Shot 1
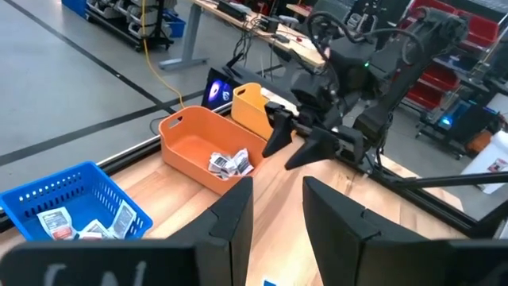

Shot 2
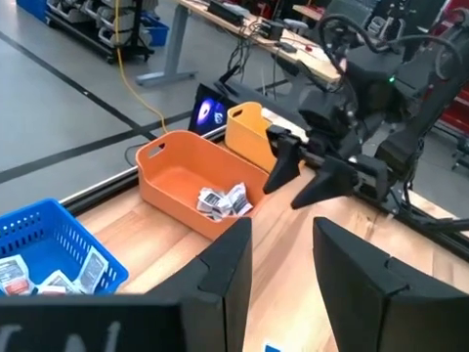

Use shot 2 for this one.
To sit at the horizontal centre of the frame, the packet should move right.
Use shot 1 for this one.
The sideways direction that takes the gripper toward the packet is left.
